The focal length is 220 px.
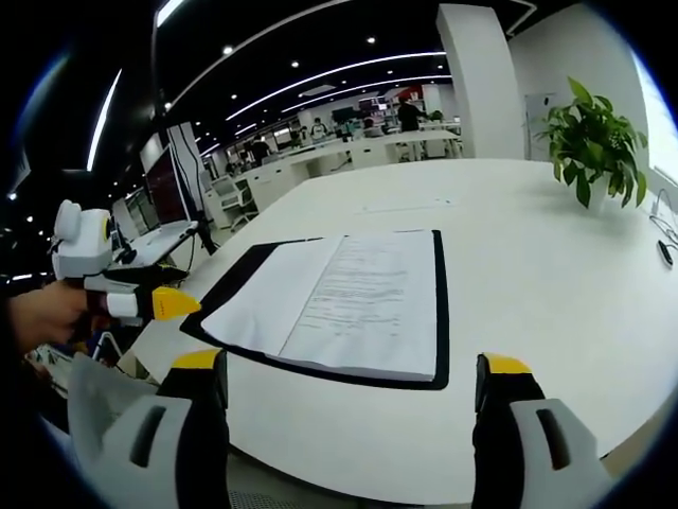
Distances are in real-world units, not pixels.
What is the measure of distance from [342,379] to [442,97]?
23.816 ft

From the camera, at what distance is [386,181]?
0.802 m

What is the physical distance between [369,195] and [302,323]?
0.523m

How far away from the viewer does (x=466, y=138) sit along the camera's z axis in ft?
7.404

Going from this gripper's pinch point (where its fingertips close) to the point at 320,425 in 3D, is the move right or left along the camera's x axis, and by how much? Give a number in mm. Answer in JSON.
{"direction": "left", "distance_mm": 31}

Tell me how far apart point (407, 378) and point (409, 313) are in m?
0.083

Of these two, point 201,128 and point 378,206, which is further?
point 201,128

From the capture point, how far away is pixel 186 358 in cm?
7.6

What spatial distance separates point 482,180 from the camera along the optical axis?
617 mm

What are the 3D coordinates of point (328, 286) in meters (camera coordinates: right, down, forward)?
(-0.029, 0.041, 0.348)

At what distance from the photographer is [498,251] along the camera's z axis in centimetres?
32.1

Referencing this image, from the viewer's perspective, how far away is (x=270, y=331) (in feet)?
0.970

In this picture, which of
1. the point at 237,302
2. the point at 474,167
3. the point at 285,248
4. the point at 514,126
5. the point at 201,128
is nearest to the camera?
the point at 237,302

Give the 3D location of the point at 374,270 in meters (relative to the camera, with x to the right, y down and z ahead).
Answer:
(0.043, 0.016, 0.351)

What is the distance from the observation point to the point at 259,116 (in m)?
4.933

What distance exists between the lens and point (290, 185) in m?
2.596

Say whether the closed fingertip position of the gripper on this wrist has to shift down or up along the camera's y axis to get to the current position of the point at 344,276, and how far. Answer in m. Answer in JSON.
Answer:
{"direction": "up", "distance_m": 0.036}

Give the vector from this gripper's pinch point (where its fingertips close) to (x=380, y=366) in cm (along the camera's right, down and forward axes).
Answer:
(3.0, 4.7, 8.5)

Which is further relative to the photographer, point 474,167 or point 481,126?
point 481,126

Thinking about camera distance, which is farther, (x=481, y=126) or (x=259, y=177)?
(x=259, y=177)

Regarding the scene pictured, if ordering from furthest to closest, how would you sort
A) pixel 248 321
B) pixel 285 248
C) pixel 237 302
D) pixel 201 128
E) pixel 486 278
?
pixel 201 128, pixel 285 248, pixel 237 302, pixel 248 321, pixel 486 278

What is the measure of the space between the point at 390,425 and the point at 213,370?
0.171 metres

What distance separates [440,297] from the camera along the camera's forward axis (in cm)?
28.1

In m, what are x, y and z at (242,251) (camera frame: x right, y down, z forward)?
(-0.299, -0.025, 0.586)

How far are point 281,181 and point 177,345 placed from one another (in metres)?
2.586

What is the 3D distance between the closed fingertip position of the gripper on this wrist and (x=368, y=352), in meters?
0.113

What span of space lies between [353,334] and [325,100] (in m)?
6.933
